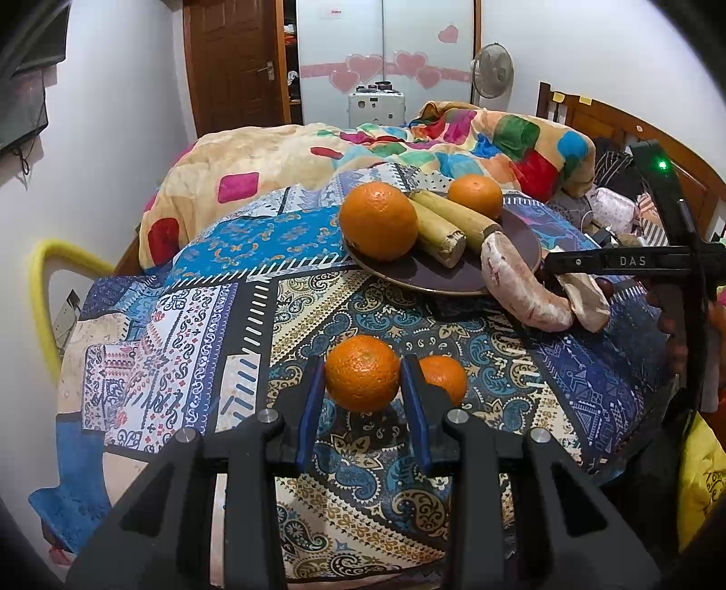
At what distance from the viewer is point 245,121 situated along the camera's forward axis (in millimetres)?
2040

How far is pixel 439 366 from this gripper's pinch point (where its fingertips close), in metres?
0.040

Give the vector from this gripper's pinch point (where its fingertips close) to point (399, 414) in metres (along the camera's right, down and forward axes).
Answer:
(0.020, 0.033, 0.014)

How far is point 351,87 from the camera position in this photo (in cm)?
162.4

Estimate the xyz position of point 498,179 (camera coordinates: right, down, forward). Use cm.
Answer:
(32.2, -27.1, 57.2)

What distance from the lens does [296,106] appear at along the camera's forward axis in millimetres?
1670

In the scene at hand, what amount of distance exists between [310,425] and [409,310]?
141 mm

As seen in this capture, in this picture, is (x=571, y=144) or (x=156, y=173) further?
(x=156, y=173)

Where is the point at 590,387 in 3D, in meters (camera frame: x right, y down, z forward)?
(0.152, 0.064, 0.133)

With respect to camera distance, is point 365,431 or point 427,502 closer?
point 427,502

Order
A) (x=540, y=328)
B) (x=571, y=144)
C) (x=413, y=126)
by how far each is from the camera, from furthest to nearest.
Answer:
(x=413, y=126)
(x=571, y=144)
(x=540, y=328)

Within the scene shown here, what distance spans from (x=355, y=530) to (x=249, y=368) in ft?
0.398

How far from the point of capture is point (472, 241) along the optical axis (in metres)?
0.226

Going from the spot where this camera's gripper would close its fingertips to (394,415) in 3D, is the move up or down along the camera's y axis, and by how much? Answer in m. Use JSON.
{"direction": "down", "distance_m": 0.033}

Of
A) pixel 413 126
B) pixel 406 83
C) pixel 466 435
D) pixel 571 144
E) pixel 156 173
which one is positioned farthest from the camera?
pixel 406 83

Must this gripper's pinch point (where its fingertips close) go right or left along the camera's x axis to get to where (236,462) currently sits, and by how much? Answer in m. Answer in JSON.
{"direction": "left", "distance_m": 0.031}

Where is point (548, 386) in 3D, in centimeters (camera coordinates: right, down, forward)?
(11.8, 6.0, 14.3)

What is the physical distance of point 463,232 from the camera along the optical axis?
0.230 meters

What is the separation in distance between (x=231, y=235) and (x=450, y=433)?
31.4cm

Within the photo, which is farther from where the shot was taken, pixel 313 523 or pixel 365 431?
pixel 365 431

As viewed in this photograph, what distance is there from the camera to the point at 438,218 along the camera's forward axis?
23.5cm

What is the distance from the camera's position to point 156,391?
0.150 metres

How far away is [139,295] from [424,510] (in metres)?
0.553

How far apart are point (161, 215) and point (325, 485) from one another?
65.7cm

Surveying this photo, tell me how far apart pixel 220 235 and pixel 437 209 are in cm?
25.4

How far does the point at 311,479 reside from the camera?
0.114 metres

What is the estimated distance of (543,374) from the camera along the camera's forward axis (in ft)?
0.495
